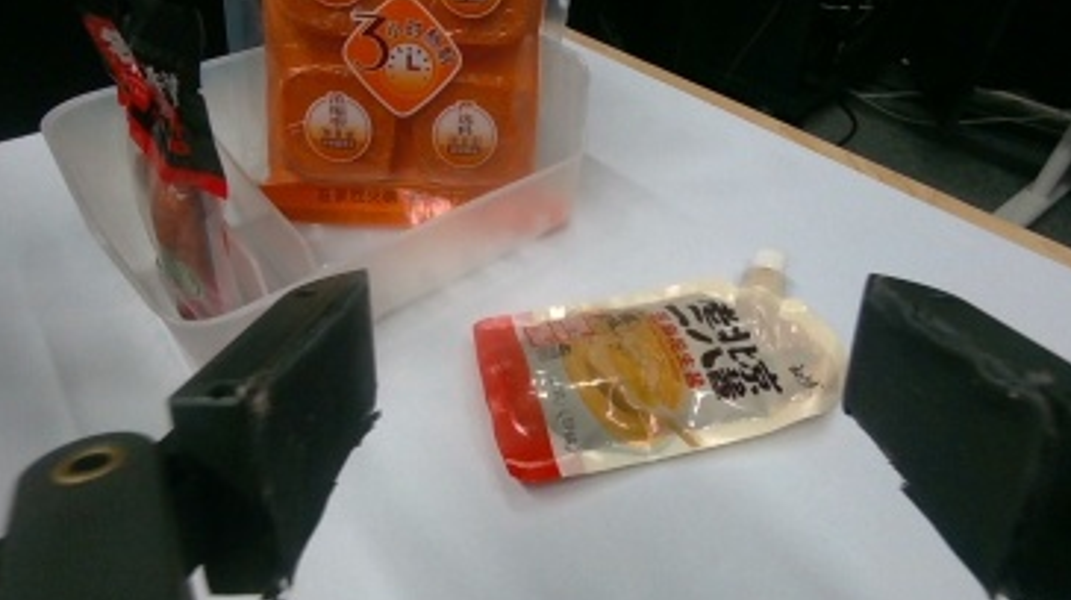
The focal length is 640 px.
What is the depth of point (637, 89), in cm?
51.2
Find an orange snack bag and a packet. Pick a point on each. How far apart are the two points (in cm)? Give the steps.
Orange snack bag: at (401, 10), depth ≈ 32.8 cm
Packet: at (639, 377), depth ≈ 27.1 cm
Difference in the image plane ≈ 21.3 cm
Depth difference = 32.8 - 27.1 = 5.7 cm
Straight-line distance = √(difference in the image plane² + depth difference²) = √(21.3² + 5.7²) = 22.0 cm
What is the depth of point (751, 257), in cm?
35.7
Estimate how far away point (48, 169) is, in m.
0.423
